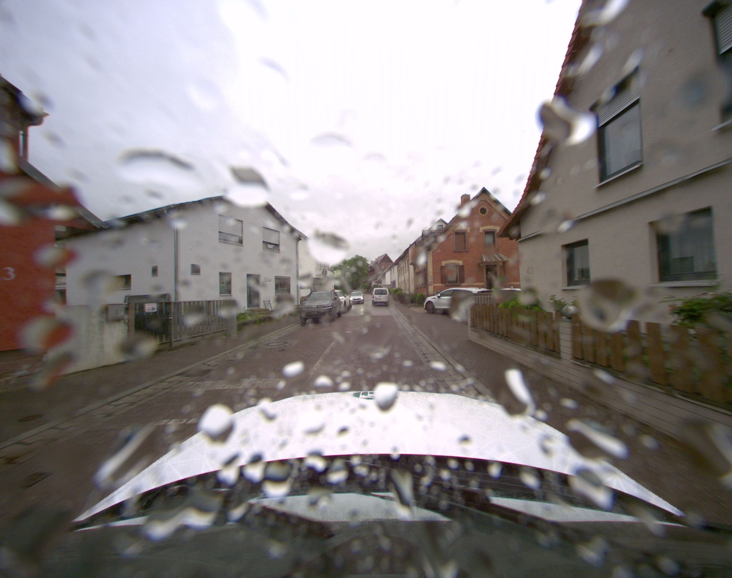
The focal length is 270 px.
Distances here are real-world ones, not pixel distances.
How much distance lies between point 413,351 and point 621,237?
4641 mm

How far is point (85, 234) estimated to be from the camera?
5651mm

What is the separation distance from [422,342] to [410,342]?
38 centimetres

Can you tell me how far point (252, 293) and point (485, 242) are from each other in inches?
741

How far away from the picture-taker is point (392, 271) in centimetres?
6462

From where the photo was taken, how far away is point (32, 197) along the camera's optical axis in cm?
485

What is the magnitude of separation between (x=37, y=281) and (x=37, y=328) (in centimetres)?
84

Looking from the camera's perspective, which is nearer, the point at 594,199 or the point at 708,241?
the point at 708,241

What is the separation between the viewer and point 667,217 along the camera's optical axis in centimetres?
412

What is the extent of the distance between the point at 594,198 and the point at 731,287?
273 cm

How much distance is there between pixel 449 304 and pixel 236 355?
1169cm

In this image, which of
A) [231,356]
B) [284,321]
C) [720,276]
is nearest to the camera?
[720,276]

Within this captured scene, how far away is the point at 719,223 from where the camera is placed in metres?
3.43

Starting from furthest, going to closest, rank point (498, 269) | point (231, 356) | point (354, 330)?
point (498, 269), point (354, 330), point (231, 356)

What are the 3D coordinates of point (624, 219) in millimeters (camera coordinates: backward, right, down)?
(-4715, 4368, -1148)

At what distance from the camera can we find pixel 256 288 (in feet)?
56.3

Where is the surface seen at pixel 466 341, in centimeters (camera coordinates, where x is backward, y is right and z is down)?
(-751, 262, 147)

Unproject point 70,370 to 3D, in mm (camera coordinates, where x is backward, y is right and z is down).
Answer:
(-5343, -5868, 1611)

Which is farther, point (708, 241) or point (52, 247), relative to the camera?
point (52, 247)

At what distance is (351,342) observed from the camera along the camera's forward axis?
8140 millimetres

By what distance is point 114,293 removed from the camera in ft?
49.0

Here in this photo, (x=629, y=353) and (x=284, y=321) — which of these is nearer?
(x=629, y=353)

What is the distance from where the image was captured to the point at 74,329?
17.8 ft
